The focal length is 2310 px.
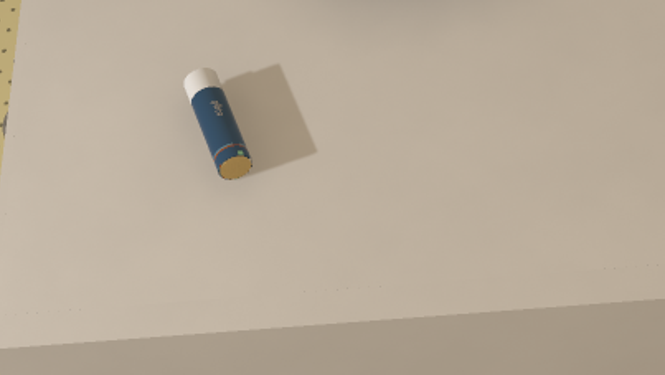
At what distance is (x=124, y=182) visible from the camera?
926 millimetres

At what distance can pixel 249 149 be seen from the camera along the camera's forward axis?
36.48 inches

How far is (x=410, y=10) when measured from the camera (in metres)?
0.96

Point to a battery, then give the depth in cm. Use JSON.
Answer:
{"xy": [218, 124], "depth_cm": 91.8}

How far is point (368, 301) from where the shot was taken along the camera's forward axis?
34.35 inches

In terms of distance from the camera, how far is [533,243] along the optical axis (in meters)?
0.88
